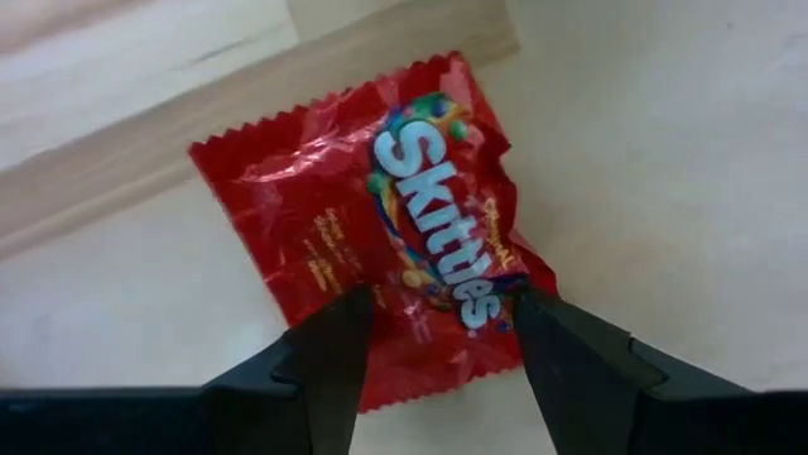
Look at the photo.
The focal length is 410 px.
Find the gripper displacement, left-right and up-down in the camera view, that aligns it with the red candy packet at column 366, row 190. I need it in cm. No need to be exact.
left 2 centimeters / up 3 centimeters
